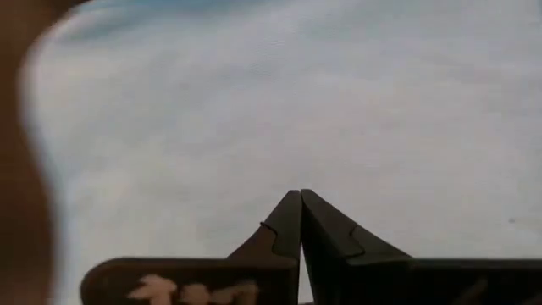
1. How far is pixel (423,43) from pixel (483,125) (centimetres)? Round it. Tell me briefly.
My estimate is 5 centimetres.
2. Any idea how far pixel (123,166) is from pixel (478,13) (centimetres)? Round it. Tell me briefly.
My estimate is 22 centimetres.
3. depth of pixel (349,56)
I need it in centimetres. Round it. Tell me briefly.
About 15 centimetres from the camera.
